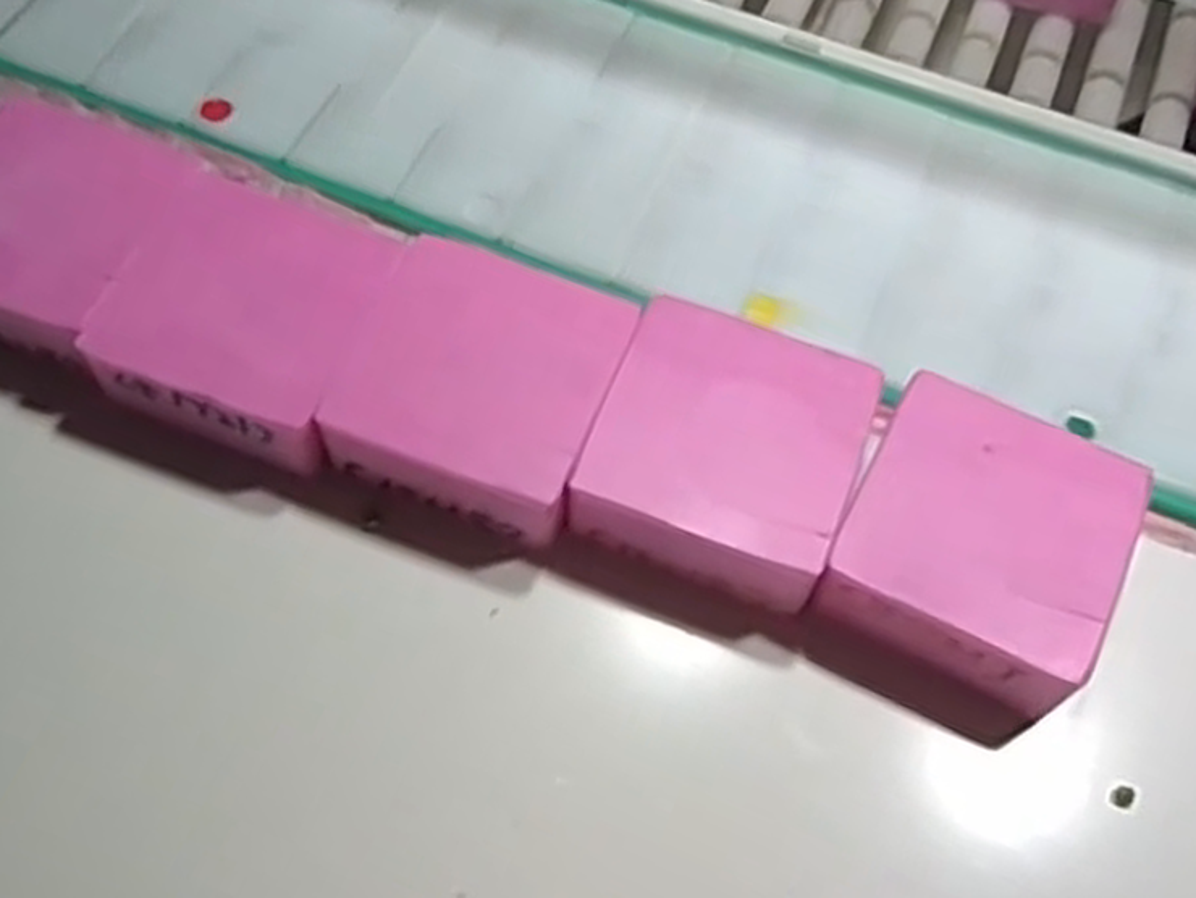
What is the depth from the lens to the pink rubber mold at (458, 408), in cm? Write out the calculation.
Edges: (351, 346), (587, 435)
True size parallel to the image plane: about 7.0 cm
Apparent size = sqrt((587 - 351)^2 + (435 - 346)^2) = 252 px
Focal length: about 1210 px
Depth = focal length * true size / apparent size = 1210 * 7.0 / 252 = 33.6 cm
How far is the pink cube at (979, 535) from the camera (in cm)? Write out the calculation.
Edges: (1044, 422), (912, 710)
True size parallel to the image plane: about 8.3 cm
Apparent size = sqrt((1044 - 912)^2 + (710 - 422)^2) = 317 px
Depth = focal length * true size / apparent size = 1210 * 8.3 / 317 = 31.7 cm
